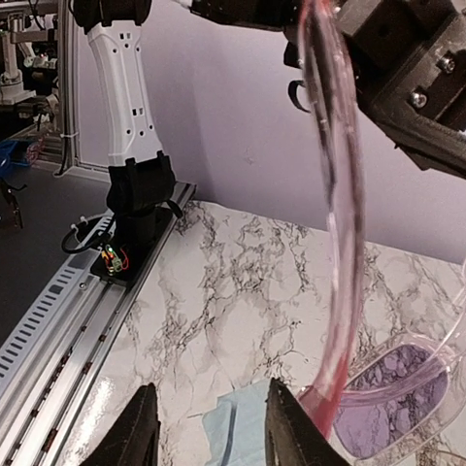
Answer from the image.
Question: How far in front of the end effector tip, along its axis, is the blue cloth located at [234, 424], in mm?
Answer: 130 millimetres

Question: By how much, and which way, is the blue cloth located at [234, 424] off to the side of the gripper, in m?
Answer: Right by 0.027 metres

